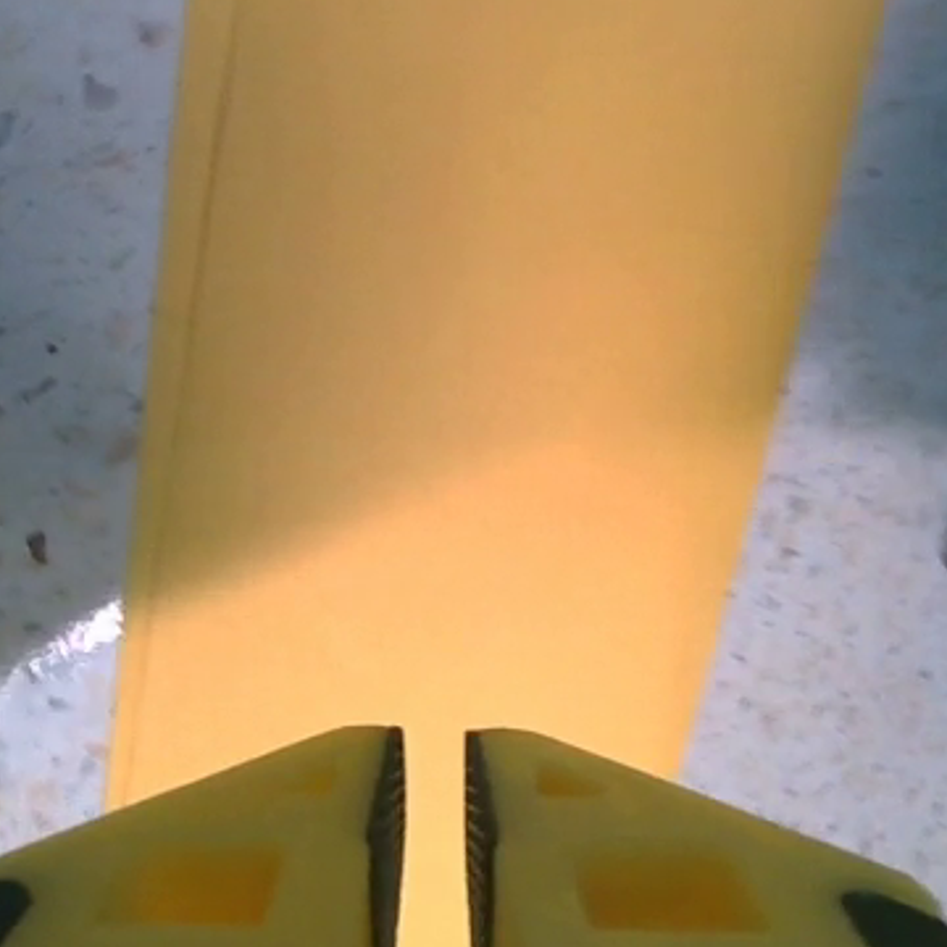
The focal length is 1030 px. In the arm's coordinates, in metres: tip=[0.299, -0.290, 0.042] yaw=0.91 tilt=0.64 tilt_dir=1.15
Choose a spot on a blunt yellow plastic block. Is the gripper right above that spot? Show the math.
Blunt yellow plastic block: pixel (535, 24)
Going straight down, the gripper lands at: (276, 626)
Error right in the picture ≈ 0.035 m
Error up in the picture ≈ 0.065 m
Picture right, in the arm's axes = (cos(yaw), sin(yaw)) = (cos(0.91), sin(0.91)) = (0.614, 0.790)
Picture up, in the arm's axes = (-sin(yaw), cos(yaw)) = (-0.790, 0.614)
Move = error right × picture right + error up × picture up = 0.035 × (0.614, 0.790) + 0.065 × (-0.790, 0.614) = (-0.030, 0.068) m
New position = tip + move = (0.299, -0.290) + (-0.030, 0.068) = (0.269, -0.222) m
Length of the move = √((-0.030)² + 0.068²) = 0.074 m
Lined up (within 0.02 m)? 0.074 ≥ 0.02, so no
